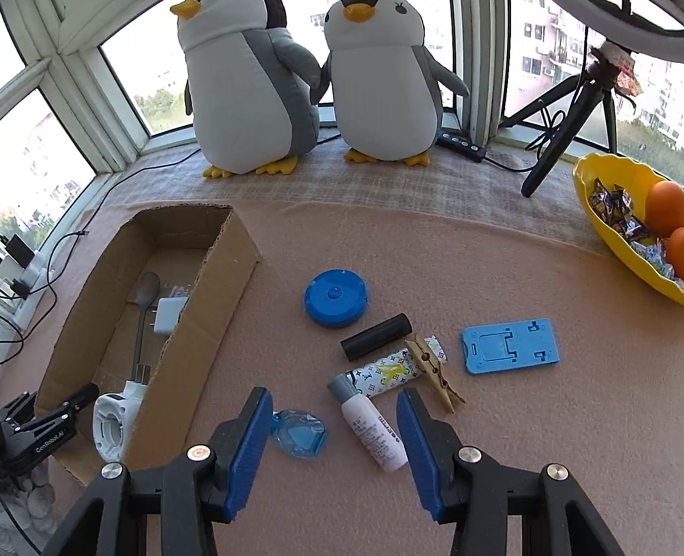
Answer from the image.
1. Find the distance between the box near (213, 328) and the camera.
approximately 230 millimeters
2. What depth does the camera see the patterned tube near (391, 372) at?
approximately 201 millimeters
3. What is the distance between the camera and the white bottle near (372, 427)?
approximately 171 millimeters
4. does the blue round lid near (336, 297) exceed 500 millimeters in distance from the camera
no
